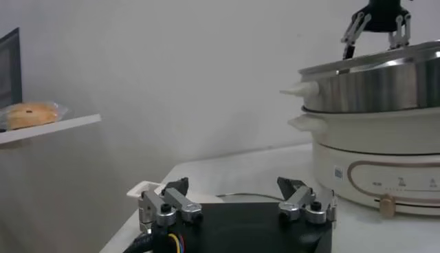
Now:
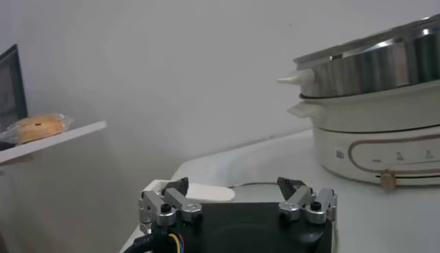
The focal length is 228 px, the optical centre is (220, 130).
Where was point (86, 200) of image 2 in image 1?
[74, 194]
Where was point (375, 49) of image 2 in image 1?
[384, 68]
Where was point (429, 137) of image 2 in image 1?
[434, 165]
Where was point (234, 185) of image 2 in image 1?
[225, 194]
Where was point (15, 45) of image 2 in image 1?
[17, 29]
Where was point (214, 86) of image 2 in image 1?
[215, 90]
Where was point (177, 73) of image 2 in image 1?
[180, 74]
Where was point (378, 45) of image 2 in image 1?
[388, 64]
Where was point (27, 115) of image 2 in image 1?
[21, 101]
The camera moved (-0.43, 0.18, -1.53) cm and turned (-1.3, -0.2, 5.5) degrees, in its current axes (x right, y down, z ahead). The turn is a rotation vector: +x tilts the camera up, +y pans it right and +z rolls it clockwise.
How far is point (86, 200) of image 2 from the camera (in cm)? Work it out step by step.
In image 1: (74, 194)
Lens distortion: small
Without the rotation = (74, 194) rotated by (1.3, 0.2, -5.5) degrees = (83, 202)
Parallax in x = 83 - 86 = -3 px, too small to triangulate
Depth by eye ≈ 93.3 cm
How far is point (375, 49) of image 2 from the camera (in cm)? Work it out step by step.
In image 1: (384, 68)
Lens distortion: small
Without the rotation = (384, 68) rotated by (1.3, 0.2, -5.5) degrees = (379, 47)
Parallax in x = 379 - 375 = 4 px, too small to triangulate
Depth by eye ≈ 28.8 cm
